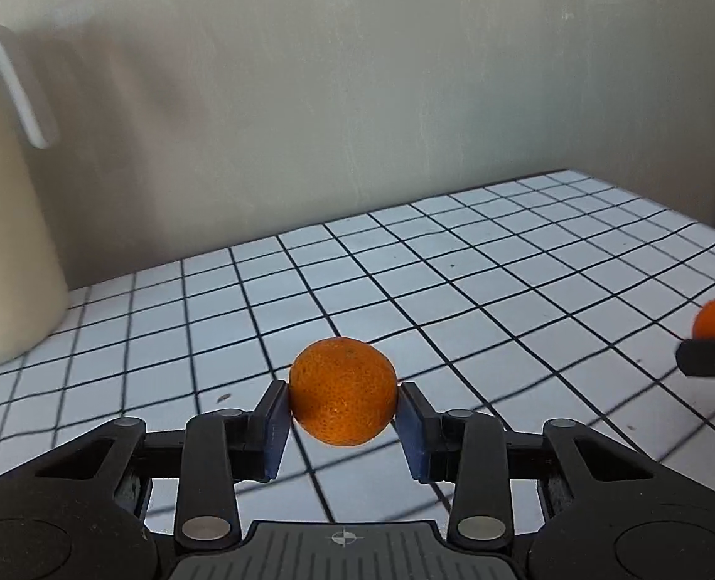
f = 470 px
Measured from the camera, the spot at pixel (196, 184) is 43 cm away.
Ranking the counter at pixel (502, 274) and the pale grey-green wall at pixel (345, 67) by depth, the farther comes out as the pale grey-green wall.
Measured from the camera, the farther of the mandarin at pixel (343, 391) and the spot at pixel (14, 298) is the spot at pixel (14, 298).
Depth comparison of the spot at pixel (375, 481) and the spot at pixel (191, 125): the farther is the spot at pixel (191, 125).
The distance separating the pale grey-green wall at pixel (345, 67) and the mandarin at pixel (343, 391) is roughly 39 cm.
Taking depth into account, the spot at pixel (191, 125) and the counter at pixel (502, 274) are 31 cm apart.
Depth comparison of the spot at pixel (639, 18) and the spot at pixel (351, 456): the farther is the spot at pixel (639, 18).
